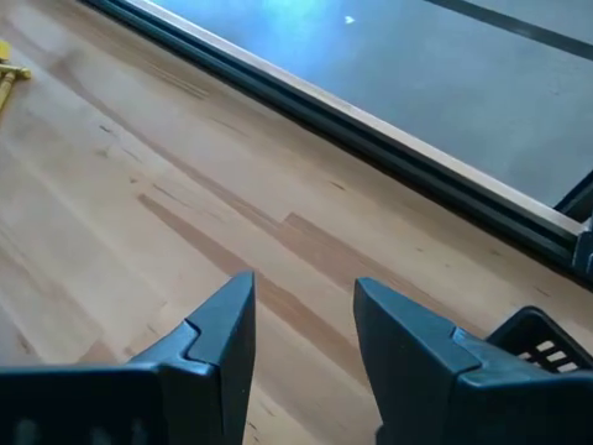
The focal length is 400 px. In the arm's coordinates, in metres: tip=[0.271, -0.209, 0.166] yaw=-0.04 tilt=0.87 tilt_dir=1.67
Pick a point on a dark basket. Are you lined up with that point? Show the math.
Dark basket: pixel (549, 346)
Spot straight below the gripper: (335, 379)
Offset right in the picture ≈ 0.118 m
Offset up in the picture ≈ 0.010 m
Picture right, in the arm's axes = (cos(yaw), sin(yaw)) = (cos(-0.04), sin(-0.04)) = (0.999, -0.040)
Picture up, in the arm's axes = (-sin(yaw), cos(yaw)) = (0.040, 0.999)
Move = offset right × picture right + offset up × picture up = 0.118 × (0.999, -0.040) + 0.010 × (0.040, 0.999) = (0.118, 0.005) m
Goal = tip + move = (0.271, -0.209) + (0.118, 0.005) = (0.389, -0.204) m
Length of the move = √(0.118² + 0.005²) = 0.118 m
Lined up (within 0.02 m)? 0.118 ≥ 0.02, so no
